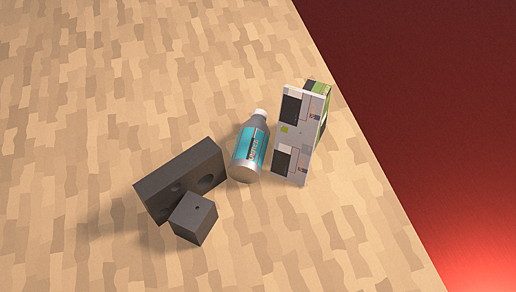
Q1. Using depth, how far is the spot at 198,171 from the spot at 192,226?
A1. 9.0 centimetres

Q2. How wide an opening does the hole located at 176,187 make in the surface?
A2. 1.8 centimetres

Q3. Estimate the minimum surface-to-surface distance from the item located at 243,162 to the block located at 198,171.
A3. 0.4 centimetres

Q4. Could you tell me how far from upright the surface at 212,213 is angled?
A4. 0 deg

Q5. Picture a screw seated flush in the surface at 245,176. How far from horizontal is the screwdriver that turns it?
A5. 0 deg

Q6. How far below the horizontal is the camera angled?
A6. 54 deg

